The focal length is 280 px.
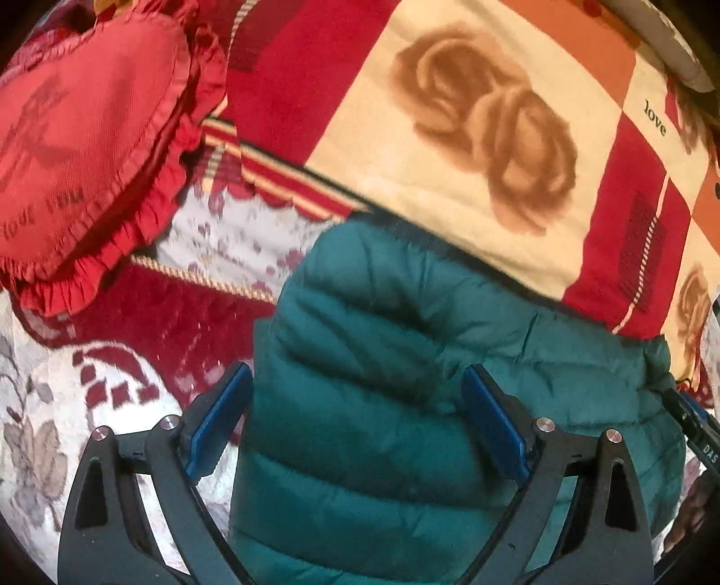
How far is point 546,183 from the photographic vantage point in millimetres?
200

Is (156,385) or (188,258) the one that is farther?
(188,258)

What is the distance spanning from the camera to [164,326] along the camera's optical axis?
0.211 m

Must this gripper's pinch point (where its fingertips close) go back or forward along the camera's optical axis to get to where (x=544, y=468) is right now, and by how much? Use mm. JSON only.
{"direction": "back", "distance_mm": 79}

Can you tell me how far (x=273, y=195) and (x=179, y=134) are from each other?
122mm

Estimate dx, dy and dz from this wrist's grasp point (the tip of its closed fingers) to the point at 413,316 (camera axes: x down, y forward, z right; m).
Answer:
(-0.024, 0.008, 0.029)

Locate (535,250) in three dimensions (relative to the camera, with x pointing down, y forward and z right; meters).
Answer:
(-0.041, 0.213, 0.163)

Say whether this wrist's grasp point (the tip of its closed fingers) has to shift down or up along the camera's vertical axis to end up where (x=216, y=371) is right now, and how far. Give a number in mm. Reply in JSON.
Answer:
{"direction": "down", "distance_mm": 26}

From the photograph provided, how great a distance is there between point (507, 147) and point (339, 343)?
0.221m

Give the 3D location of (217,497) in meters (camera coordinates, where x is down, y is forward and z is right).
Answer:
(0.128, 0.124, -0.088)

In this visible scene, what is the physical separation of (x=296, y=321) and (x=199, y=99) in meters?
0.257

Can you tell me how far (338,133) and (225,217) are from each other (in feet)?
0.405

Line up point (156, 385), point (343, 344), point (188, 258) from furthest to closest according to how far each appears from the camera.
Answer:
point (188, 258), point (156, 385), point (343, 344)

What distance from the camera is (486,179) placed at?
0.672 ft

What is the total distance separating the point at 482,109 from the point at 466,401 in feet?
0.765

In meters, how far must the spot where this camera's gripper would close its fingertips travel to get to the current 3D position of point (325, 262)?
0.055

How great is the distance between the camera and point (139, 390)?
165 mm

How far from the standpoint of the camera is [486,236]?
0.215 metres

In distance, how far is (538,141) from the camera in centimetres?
18.9

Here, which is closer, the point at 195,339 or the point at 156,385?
the point at 156,385

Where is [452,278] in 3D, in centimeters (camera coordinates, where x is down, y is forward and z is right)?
(-0.8, 13.8, 4.9)

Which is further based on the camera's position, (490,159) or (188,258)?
(188,258)

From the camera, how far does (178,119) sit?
0.184m

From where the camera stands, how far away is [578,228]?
0.207m

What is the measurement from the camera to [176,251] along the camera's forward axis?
0.242 metres

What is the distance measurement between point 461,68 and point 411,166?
0.372ft

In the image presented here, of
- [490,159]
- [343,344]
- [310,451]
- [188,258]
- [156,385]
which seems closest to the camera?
[310,451]
